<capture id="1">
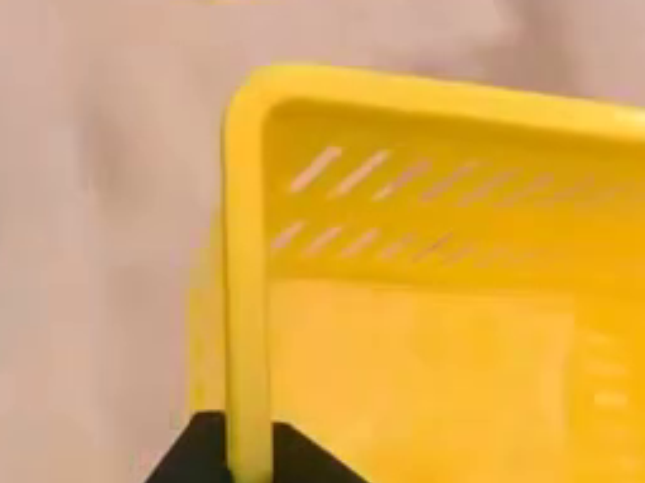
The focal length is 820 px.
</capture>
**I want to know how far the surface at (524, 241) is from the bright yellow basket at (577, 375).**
4.2 cm

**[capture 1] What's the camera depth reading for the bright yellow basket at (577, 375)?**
18.4 cm

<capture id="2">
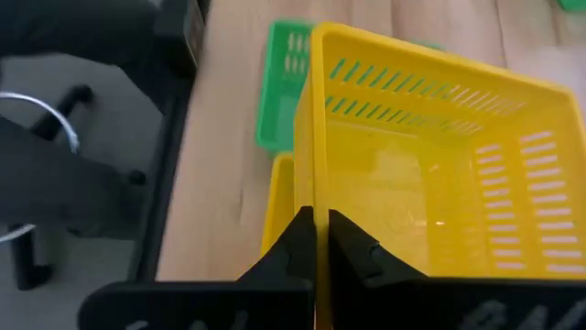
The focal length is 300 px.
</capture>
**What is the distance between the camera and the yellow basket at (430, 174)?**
18.4 cm

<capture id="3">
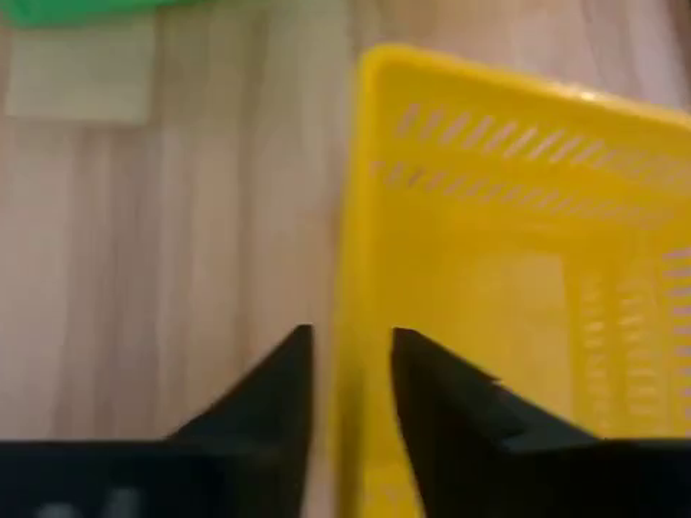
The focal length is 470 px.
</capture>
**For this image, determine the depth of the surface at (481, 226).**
17.1 cm

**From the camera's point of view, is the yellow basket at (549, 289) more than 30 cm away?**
no

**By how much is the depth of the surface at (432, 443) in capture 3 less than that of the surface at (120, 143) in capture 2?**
83.8 cm

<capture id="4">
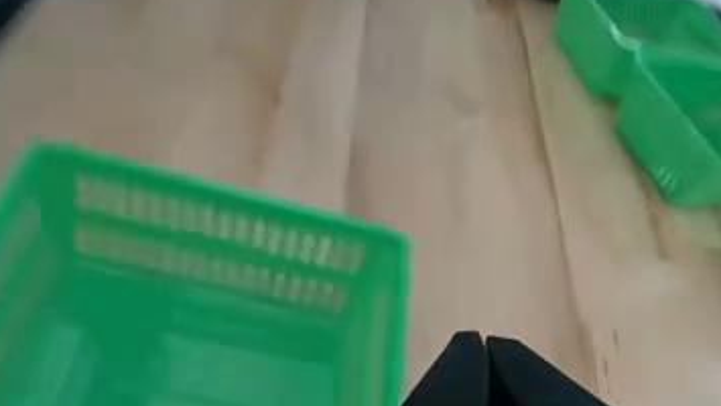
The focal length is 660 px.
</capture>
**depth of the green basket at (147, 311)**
28.9 cm

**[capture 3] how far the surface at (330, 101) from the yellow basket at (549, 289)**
10.6 cm

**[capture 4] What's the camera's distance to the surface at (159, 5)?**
44.8 cm

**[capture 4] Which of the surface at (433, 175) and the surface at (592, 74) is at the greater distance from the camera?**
the surface at (592, 74)

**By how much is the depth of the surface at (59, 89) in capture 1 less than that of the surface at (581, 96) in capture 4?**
27.1 cm

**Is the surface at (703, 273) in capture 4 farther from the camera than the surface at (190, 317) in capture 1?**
yes

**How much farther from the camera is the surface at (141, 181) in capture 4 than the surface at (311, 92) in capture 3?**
10.1 cm

